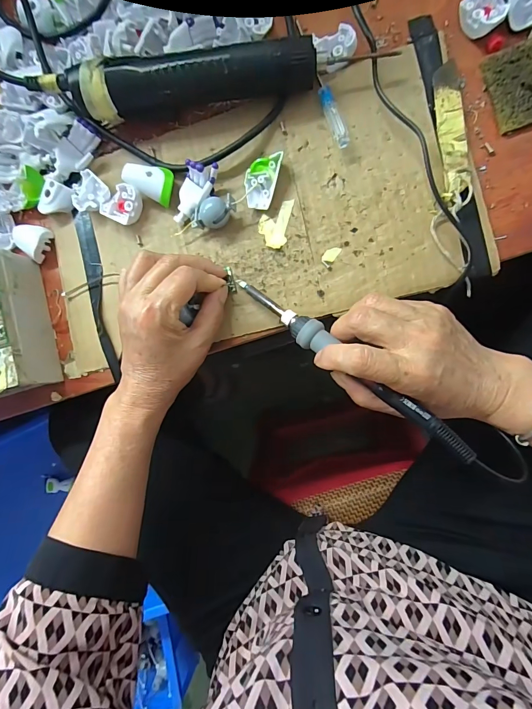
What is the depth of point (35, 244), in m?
0.323
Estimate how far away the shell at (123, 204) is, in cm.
31.4
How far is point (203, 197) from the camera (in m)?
0.284
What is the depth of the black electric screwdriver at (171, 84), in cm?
28.2
